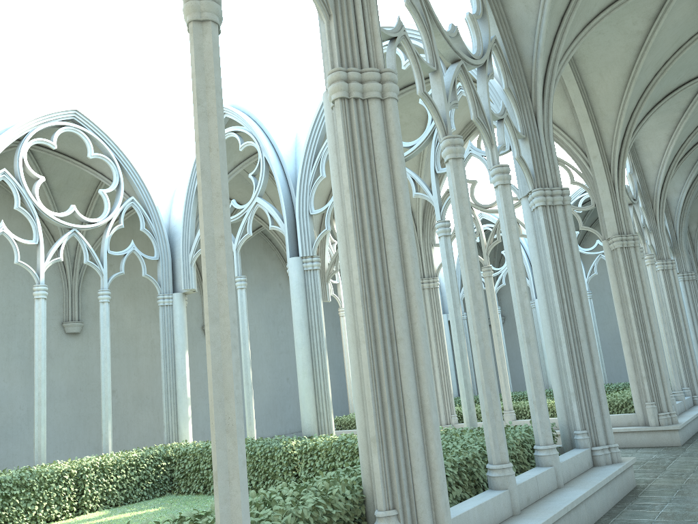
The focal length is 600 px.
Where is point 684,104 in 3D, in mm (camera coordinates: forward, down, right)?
(14603, -3812, 8093)

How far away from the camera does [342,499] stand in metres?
4.29

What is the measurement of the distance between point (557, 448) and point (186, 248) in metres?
8.54

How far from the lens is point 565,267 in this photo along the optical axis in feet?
27.1

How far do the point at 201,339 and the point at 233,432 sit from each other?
16662 millimetres

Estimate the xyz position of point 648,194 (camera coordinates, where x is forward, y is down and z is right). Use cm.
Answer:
(1605, -178, 795)

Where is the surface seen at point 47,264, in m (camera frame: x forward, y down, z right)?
(11.29, 0.04, -5.63)

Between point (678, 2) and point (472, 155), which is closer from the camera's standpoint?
point (472, 155)

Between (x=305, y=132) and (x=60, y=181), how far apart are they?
6.55m

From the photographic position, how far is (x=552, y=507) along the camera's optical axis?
561 cm

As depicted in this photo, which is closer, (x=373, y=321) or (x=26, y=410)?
(x=373, y=321)

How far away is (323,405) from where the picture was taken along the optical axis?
34.6 feet

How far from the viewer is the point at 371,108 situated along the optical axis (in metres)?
4.72

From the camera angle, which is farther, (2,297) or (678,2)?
(2,297)

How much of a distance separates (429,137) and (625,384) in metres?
12.9

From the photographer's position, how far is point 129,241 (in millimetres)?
17765

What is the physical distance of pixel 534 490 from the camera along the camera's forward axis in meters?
5.97

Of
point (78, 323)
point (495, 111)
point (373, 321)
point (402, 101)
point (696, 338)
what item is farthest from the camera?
point (696, 338)

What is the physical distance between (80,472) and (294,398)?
1238cm

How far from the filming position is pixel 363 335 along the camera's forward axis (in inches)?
170

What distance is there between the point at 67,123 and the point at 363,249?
1001 centimetres

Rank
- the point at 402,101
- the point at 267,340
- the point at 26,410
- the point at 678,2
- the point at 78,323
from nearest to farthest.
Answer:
the point at 678,2 < the point at 402,101 < the point at 26,410 < the point at 78,323 < the point at 267,340

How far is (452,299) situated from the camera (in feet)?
30.5
